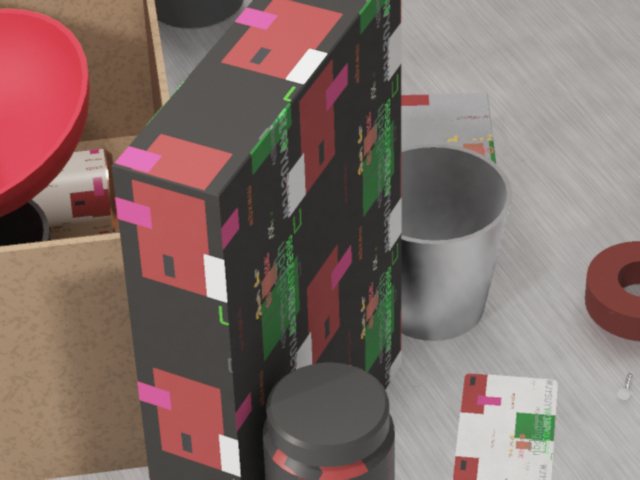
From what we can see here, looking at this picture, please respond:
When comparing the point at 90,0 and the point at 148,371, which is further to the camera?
the point at 90,0

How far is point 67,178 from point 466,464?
309mm

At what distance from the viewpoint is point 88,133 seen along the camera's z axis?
1346 millimetres

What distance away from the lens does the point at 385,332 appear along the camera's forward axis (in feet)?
3.746

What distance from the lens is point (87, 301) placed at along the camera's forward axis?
1.046m

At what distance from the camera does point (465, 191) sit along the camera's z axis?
1.209m

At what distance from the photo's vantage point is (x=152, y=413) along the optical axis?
3.235ft

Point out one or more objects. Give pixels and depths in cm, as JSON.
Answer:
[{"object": "jar", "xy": [329, 426], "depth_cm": 95.4}]

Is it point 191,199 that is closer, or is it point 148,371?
point 191,199

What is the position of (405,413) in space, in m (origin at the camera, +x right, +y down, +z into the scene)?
(0.049, 0.099, 1.159)

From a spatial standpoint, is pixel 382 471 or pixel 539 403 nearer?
pixel 382 471

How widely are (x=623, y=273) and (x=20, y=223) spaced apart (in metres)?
0.362

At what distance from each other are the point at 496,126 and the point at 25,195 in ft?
1.289

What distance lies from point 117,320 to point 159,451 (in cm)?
8.7

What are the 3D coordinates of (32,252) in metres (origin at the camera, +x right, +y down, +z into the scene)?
(-0.145, 0.006, 1.018)

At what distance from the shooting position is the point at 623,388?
1.159 metres

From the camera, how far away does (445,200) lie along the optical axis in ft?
3.995

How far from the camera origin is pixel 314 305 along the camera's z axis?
3.345ft
